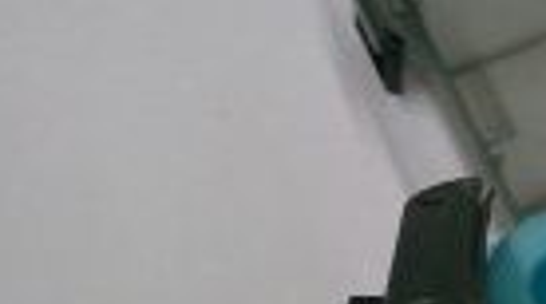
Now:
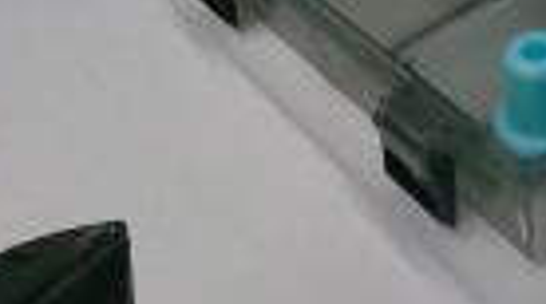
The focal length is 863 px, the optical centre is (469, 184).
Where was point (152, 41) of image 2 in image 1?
[297, 75]
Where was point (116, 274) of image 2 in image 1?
on the gripper
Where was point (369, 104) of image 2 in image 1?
hidden
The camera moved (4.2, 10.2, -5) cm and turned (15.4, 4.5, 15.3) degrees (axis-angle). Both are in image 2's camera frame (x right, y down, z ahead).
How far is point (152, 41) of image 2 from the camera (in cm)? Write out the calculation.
Same point in image 1: (297, 75)
Lens distortion: small
Corrected for the turn = (297, 75) rotated by (-15.4, -4.5, -15.3) degrees = (232, 366)
Parallax in y = 366 − 41 = 325 px
Pixels from centre = 366 − 184 = 182 px
Depth = (focal length × move down − pixels from centre × move ahead) / parallax = (863 × 10.2 − 182 × (-5)) / 325 = (8802.6 − (-910)) / 325 = 9712.6 / 325 = 29.9 cm
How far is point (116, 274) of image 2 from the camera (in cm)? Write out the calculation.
Same point in image 1: it moves with the camera, so can't triangulate
Depth by eye ≈ 8.2 cm
